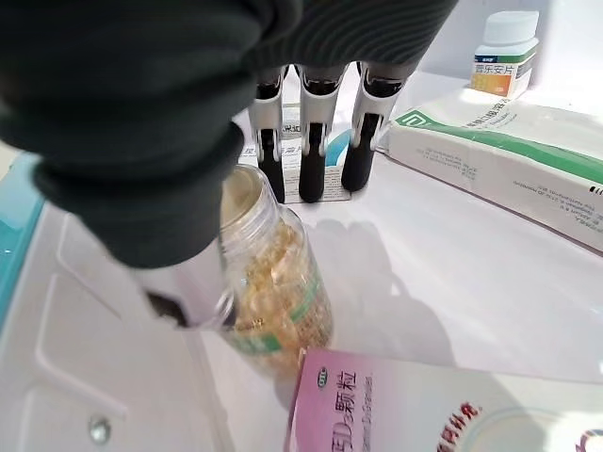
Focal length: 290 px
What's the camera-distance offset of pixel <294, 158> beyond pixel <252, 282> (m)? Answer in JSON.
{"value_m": 0.171}
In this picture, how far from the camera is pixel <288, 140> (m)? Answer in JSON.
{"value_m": 0.280}
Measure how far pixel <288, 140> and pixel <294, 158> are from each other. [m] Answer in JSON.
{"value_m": 0.030}
